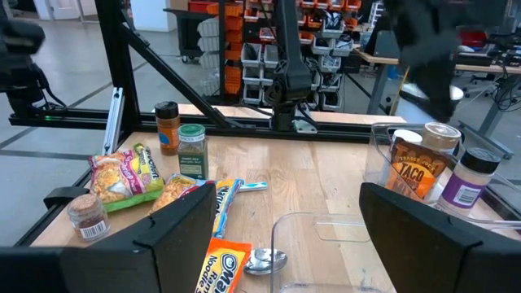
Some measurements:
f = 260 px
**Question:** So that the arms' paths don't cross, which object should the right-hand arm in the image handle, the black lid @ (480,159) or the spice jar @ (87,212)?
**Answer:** the black lid

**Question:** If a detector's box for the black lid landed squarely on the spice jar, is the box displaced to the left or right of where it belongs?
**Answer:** left

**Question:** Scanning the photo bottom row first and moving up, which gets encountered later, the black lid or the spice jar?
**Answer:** the black lid

